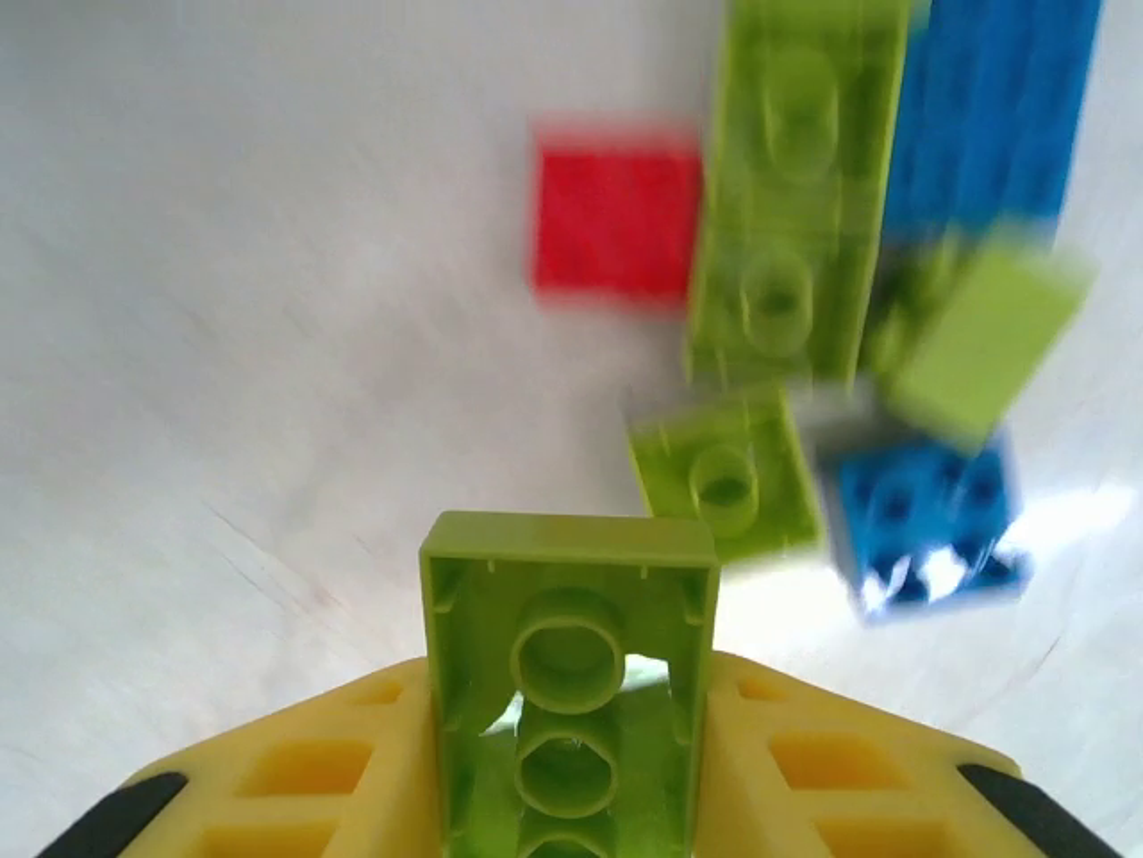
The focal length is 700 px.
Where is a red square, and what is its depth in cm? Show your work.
Pixel: (617, 218)
Endpoints: (530, 211), (698, 218)
Size in pixels = √((698 - 530)² + (218 - 211)²) = 168 px
Physical size ≈ 3.2 cm
Depth = focal length × physical size / size in pixels = 700 × 3.2 / 168 = 13.3 cm
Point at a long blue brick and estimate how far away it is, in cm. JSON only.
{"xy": [992, 108], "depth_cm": 12.3}
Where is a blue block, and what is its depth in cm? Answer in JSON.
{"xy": [926, 519], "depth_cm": 13.5}
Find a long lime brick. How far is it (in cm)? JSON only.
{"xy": [795, 188], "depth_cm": 12.8}
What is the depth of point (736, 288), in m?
0.133
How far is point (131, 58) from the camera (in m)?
0.161
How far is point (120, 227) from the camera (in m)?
0.167
